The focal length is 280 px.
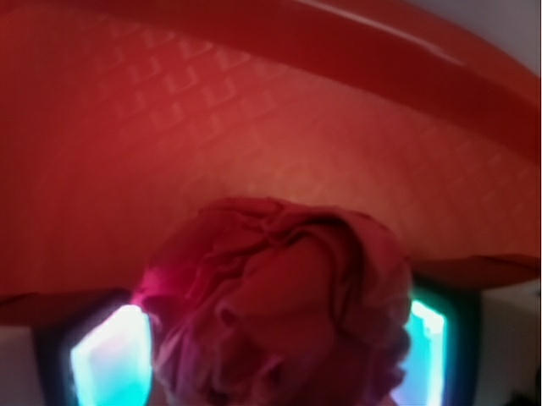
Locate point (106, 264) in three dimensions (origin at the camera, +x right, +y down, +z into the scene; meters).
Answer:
(-0.044, 0.017, 0.079)

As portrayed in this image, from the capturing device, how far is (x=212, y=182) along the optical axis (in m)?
0.081

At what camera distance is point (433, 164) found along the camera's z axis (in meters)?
0.086

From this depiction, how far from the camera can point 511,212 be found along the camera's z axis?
8.7cm

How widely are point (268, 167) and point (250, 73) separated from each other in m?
0.030

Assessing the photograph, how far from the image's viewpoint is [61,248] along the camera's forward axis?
0.257 feet

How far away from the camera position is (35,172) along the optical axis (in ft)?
0.259

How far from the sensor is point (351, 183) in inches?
3.31

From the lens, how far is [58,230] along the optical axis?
0.079 meters

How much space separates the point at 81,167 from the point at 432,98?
112 millimetres

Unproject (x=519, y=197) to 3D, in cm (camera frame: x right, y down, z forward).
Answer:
(9.0, -0.3, 8.7)

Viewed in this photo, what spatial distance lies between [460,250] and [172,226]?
8.9 centimetres

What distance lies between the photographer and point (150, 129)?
0.267ft

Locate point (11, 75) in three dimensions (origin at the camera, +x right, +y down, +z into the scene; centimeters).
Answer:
(-8.0, -4.3, 8.1)

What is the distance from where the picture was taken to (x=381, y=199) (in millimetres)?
84

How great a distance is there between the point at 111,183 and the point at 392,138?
86 mm

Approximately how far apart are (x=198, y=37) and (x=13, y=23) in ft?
0.217

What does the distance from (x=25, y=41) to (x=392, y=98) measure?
0.122 metres
